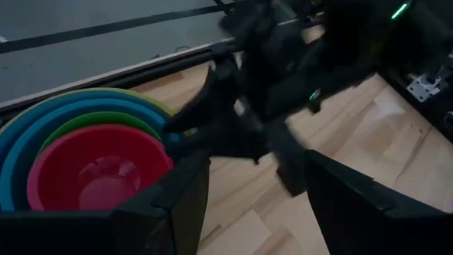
From the hand's current position, the lime green bowl located at (98, 121) is to the left.
Relative to the jaws, the side-to-side position of the blue bowls located at (22, 148) is 20cm to the left.
